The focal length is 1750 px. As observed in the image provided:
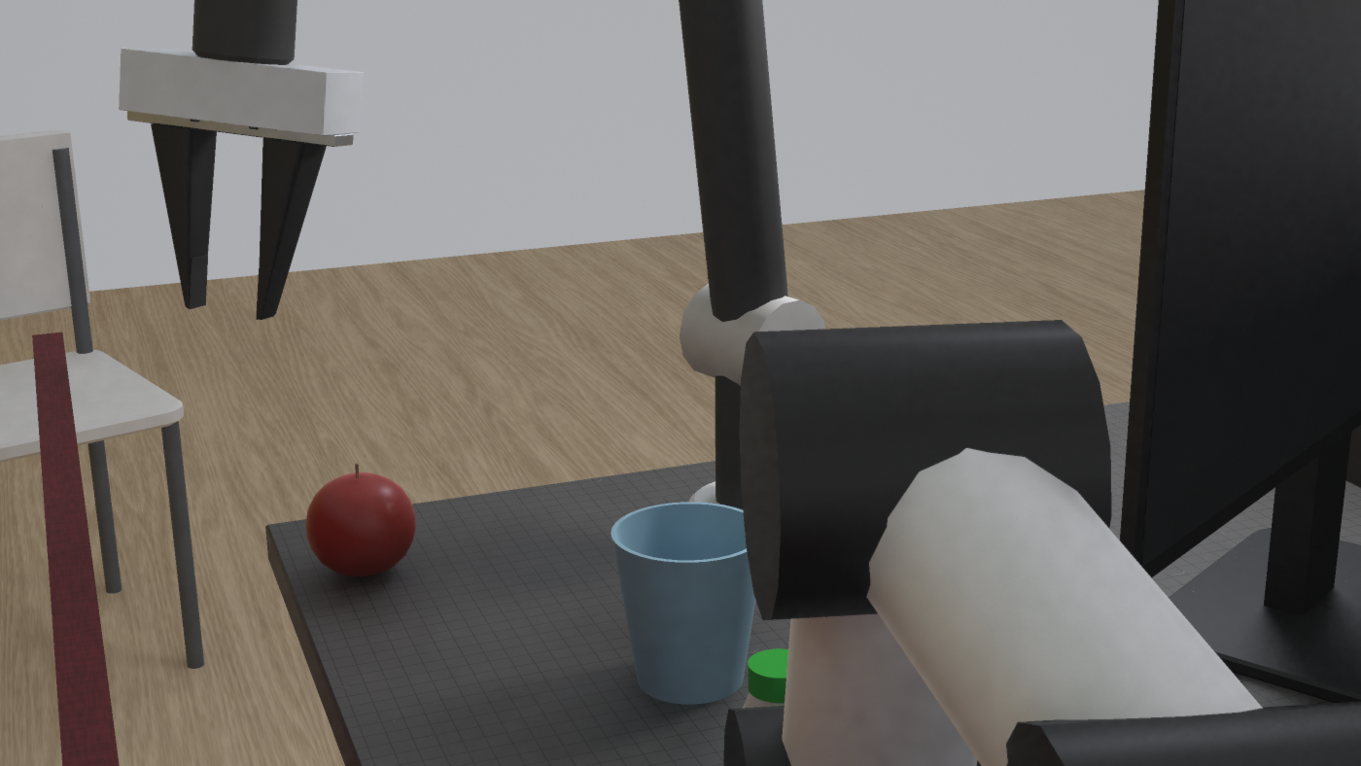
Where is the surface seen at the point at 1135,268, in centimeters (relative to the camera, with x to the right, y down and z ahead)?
(140.6, -35.3, 539.0)

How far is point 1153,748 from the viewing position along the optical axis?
46.8 centimetres

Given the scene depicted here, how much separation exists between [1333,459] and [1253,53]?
0.345 m

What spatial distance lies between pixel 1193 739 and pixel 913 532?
12.0 cm

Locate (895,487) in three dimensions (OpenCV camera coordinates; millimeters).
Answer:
(70, 34, 569)

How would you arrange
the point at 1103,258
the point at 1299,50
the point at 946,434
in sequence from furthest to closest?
the point at 1103,258
the point at 1299,50
the point at 946,434

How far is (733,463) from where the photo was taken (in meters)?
1.206

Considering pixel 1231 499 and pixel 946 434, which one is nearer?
pixel 946 434

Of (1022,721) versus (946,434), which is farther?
(946,434)

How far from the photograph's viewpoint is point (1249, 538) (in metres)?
1.222

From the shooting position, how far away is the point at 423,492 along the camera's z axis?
366.7 centimetres

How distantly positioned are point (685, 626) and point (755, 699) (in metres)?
0.183

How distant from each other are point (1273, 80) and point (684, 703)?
1.553ft

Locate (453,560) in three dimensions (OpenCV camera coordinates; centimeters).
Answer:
(-15.9, 12.5, 122.6)

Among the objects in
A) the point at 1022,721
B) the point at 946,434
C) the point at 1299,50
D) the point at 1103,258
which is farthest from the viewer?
the point at 1103,258

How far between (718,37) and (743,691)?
1.329ft

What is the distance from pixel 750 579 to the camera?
100.7 cm

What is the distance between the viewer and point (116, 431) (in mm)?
2723

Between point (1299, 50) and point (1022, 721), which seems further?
point (1299, 50)

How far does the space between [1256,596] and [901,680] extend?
1.919ft

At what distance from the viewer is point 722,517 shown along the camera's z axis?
1.060 m

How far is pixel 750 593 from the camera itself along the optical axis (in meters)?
1.013

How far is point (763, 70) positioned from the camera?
3.668ft
